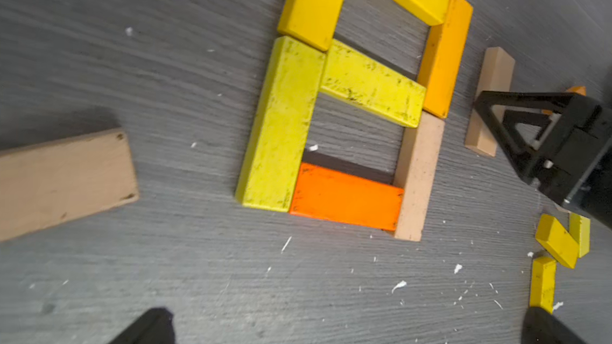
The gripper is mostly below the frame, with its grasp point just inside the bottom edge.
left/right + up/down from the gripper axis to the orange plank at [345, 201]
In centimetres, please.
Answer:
Right: 0.6 cm, then down: 5.5 cm.
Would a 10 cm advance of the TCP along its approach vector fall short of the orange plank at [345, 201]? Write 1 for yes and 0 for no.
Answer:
1
